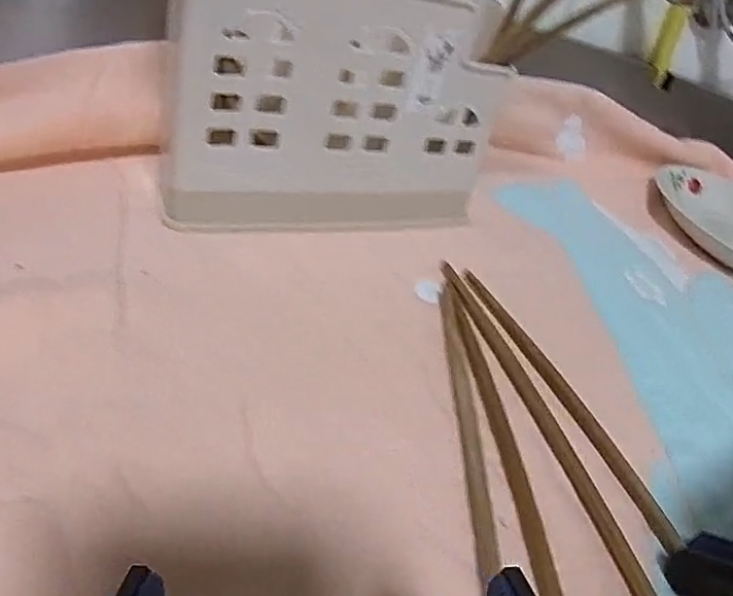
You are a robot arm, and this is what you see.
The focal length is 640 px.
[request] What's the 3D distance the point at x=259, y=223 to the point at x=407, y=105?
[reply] Roughly 103 millimeters
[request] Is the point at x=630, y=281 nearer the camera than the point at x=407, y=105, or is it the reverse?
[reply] The point at x=407, y=105
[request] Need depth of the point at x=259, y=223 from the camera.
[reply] Roughly 345 millimeters
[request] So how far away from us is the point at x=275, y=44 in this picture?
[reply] Roughly 288 millimeters
